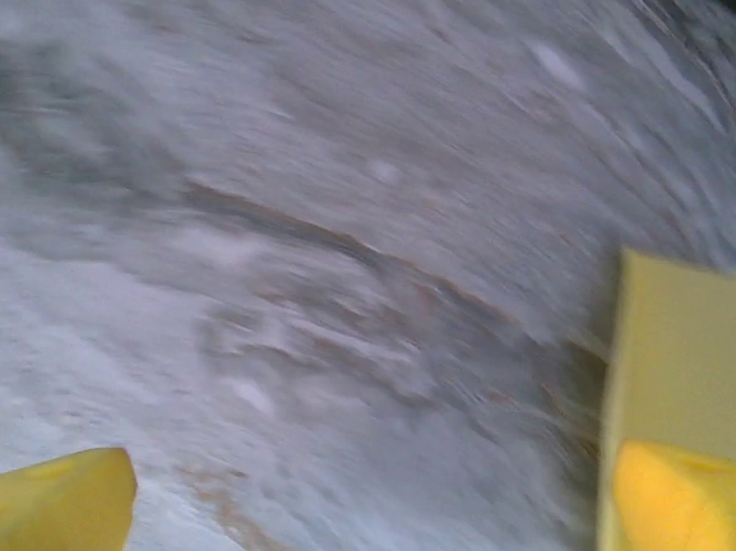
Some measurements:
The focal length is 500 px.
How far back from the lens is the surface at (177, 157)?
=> Looks like 8.7 inches.
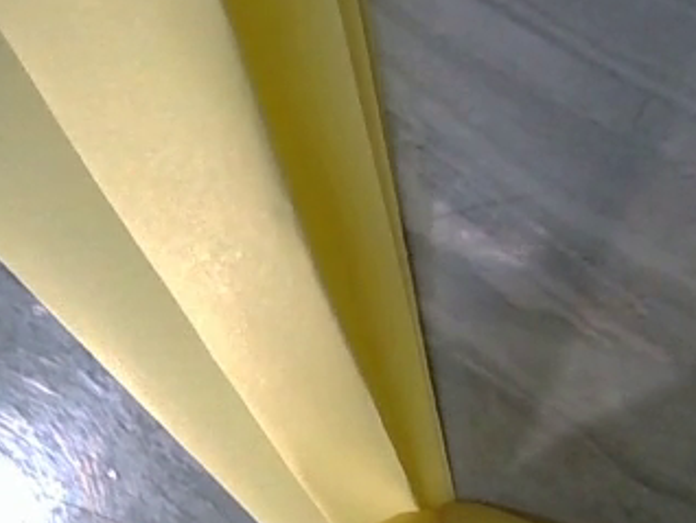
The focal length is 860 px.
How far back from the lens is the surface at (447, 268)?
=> Looks like 3.2 inches.
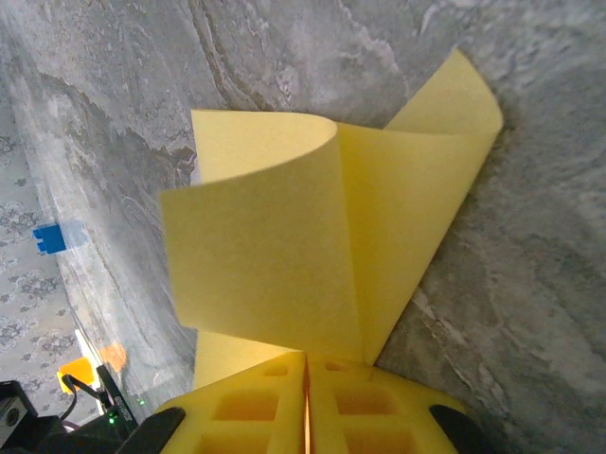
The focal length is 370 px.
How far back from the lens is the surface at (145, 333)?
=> Looks like 9.4 inches.
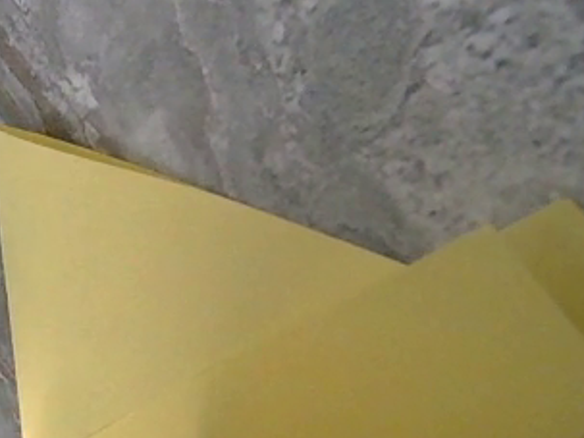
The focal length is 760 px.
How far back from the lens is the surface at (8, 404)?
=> Looks like 5.0 inches.
